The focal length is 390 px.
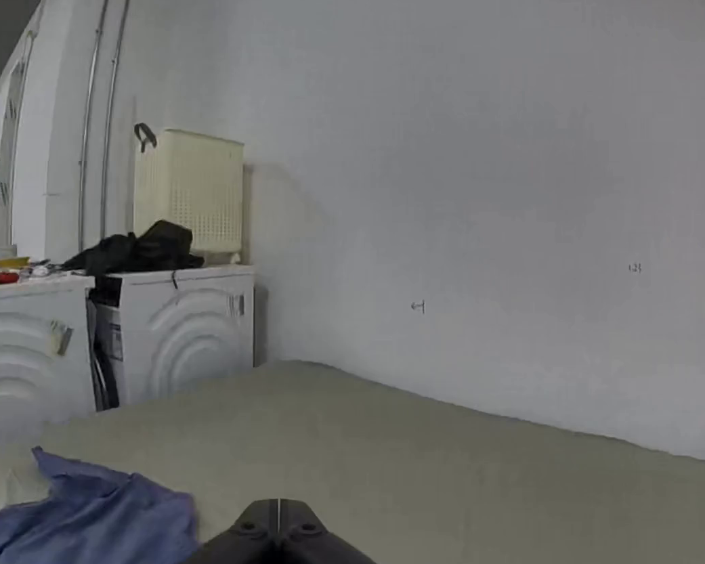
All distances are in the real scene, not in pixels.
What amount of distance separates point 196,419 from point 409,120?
1.087 m

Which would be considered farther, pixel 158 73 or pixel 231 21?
pixel 158 73

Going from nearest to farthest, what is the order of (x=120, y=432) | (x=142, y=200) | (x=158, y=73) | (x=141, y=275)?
(x=120, y=432) < (x=141, y=275) < (x=142, y=200) < (x=158, y=73)

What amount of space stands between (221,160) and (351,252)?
60.5cm

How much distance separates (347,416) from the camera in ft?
3.015

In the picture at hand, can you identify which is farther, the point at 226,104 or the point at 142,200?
the point at 226,104

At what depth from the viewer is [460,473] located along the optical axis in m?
0.677

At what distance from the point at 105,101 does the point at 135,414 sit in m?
1.610

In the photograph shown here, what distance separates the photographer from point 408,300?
1.231 m

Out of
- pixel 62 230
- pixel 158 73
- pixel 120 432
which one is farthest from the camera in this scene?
pixel 158 73

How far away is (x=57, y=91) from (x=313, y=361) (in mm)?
1728

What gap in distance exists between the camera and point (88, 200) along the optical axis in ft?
4.975

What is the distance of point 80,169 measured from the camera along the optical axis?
1.471 m

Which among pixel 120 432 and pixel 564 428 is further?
pixel 564 428

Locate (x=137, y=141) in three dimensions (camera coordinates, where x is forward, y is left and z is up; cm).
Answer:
(122.4, 76.4, 55.1)

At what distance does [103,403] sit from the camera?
2.949 ft

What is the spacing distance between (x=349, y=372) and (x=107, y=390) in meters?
0.816

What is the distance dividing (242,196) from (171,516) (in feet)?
4.084

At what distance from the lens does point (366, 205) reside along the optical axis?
1.296 metres

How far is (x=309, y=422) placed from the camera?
0.855 meters

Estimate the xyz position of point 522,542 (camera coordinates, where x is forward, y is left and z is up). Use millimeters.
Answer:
(469, -282, -381)

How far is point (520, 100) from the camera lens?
1.021 meters

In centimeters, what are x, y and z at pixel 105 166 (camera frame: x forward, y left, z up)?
(157.8, 117.3, 61.0)
